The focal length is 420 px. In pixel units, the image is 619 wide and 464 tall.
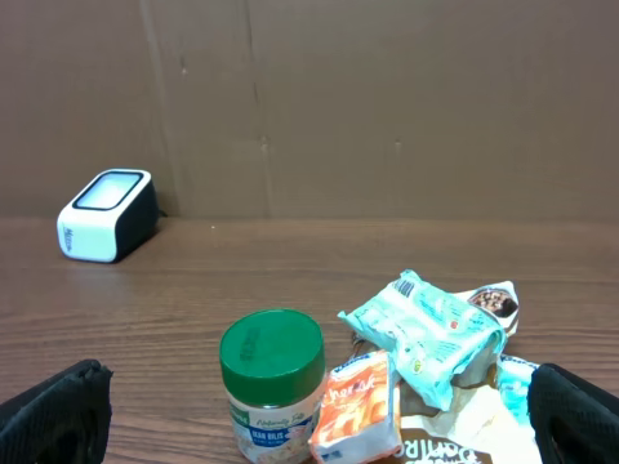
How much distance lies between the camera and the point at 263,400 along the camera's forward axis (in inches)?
9.50

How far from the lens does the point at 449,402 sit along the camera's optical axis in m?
0.248

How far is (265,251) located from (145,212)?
0.179 m

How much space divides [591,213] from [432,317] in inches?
16.51

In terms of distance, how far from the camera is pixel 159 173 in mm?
649

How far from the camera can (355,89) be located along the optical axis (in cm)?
55.1

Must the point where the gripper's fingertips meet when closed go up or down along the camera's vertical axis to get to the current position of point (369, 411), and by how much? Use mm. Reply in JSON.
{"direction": "down", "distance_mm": 67}

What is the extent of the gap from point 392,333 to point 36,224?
0.631 m

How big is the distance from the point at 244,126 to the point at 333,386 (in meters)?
0.424

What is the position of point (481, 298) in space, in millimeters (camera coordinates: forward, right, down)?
(347, 146, 56)

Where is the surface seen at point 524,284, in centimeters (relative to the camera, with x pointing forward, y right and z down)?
(44.1, 23.3, 5.7)

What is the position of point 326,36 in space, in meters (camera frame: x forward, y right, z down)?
(0.529, 0.023, -0.249)

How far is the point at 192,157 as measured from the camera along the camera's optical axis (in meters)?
0.630

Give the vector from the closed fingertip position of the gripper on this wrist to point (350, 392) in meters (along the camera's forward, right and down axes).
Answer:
(0.164, 0.021, 0.065)

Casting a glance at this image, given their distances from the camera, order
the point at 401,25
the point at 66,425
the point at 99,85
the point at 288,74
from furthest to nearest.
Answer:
the point at 99,85 → the point at 288,74 → the point at 401,25 → the point at 66,425

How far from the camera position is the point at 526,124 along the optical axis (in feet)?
1.753

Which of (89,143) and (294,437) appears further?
(89,143)

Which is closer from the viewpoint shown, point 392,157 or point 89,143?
point 392,157

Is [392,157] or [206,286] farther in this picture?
[392,157]

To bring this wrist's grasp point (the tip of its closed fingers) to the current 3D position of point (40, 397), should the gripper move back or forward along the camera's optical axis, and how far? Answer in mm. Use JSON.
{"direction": "back", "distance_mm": 19}

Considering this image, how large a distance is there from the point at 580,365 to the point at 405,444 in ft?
0.632

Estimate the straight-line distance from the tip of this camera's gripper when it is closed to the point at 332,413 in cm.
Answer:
17.3

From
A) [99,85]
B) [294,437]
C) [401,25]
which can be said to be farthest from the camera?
[99,85]

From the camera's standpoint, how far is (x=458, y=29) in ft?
1.643

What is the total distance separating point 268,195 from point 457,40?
0.330 metres

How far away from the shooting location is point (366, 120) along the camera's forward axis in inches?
22.24

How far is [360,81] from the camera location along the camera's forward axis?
545 millimetres
